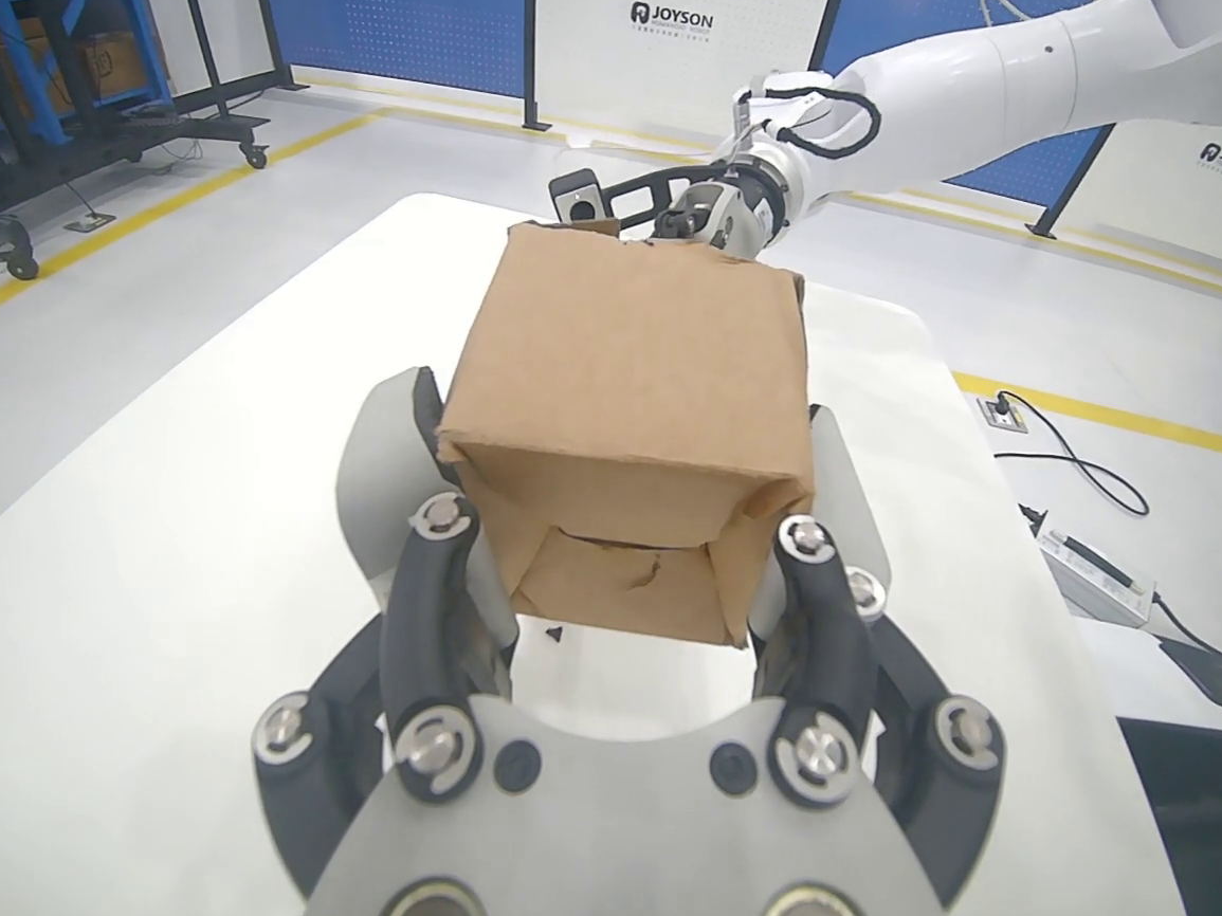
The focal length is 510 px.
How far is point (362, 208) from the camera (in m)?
1.859
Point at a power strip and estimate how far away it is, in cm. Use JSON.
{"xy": [1109, 593], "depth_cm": 96.5}
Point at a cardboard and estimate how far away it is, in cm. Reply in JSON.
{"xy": [624, 431], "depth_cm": 9.2}
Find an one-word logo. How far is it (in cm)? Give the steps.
Pixel: (648, 16)
Edges: (630, 14), (711, 29)
Span in pixels = sqrt((711 - 630)**2 + (29 - 14)**2) = 82 px
Physical span ~ 41.0 cm
Depth = focal length * physical span / span in pixels = 510 * 41.0 / 82 = 255.0 cm
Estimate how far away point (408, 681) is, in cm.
6.5
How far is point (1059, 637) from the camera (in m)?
0.286
